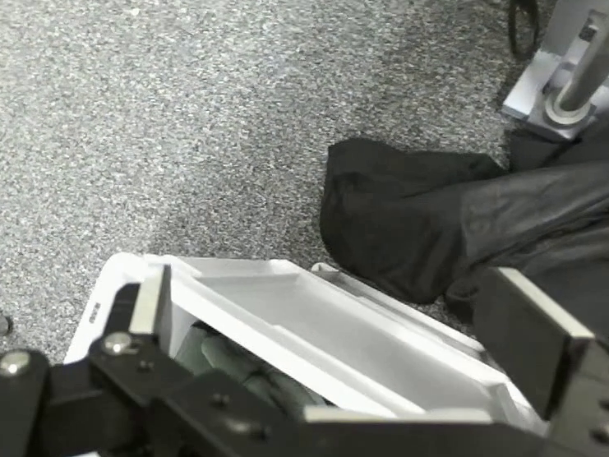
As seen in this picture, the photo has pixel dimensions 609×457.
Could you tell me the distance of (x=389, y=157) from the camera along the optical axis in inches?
40.16

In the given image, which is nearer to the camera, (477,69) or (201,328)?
(201,328)

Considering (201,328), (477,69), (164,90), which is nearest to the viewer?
(201,328)

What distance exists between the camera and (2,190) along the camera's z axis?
1.35 m

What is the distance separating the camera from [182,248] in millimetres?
1220

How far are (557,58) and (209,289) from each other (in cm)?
78.7

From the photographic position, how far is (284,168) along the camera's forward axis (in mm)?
1174

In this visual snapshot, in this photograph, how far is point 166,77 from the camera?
125.7 cm

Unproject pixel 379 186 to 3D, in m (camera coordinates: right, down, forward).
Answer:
(0.123, -0.073, 0.989)

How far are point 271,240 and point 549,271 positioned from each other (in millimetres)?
508

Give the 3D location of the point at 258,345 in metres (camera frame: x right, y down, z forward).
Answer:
(-0.033, 0.083, 0.401)

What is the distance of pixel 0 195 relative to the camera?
1.36 meters

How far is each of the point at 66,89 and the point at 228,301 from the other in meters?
1.11

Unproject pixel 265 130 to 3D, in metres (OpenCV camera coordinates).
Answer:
(-0.083, -0.208, 1.190)

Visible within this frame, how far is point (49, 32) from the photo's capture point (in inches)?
53.27

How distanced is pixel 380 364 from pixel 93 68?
1.09 m

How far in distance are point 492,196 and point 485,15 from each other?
1.402 ft

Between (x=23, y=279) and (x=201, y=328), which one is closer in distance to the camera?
(x=201, y=328)

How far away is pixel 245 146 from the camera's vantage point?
1199 millimetres

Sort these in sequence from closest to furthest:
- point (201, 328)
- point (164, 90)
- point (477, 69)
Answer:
point (201, 328), point (477, 69), point (164, 90)

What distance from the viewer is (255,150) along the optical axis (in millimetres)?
1193

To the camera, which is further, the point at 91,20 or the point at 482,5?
the point at 91,20

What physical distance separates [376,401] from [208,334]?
0.872ft
